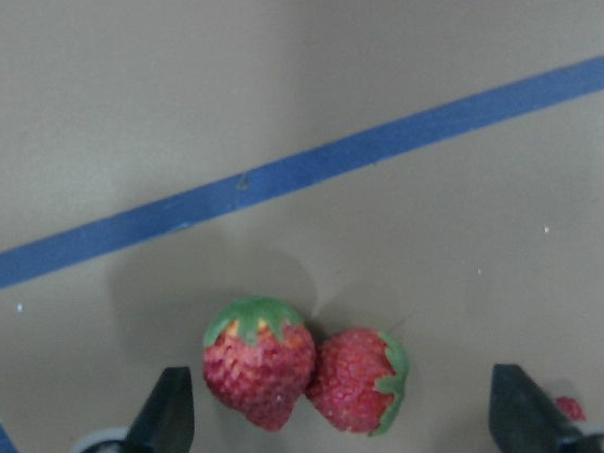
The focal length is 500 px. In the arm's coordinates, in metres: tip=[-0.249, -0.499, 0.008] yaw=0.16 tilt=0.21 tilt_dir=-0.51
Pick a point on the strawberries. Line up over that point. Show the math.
Strawberries: at (258, 362)
Where the gripper would land: (340, 378)
Error right in the picture ≈ -0.025 m
Error up in the picture ≈ 0.018 m
Picture right, in the arm's axes = (cos(yaw), sin(yaw)) = (cos(0.16), sin(0.16)) = (0.987, 0.159)
Picture up, in the arm's axes = (-sin(yaw), cos(yaw)) = (-0.159, 0.987)
Move = error right × picture right + error up × picture up = -0.025 × (0.987, 0.159) + 0.018 × (-0.159, 0.987) = (-0.028, 0.014) m
Goal = tip + move = (-0.249, -0.499) + (-0.028, 0.014) = (-0.277, -0.485) m
Length of the move = √((-0.028)² + 0.014²) = 0.031 m
Already lined up (within 0.02 m)? 0.031 ≥ 0.02, so no
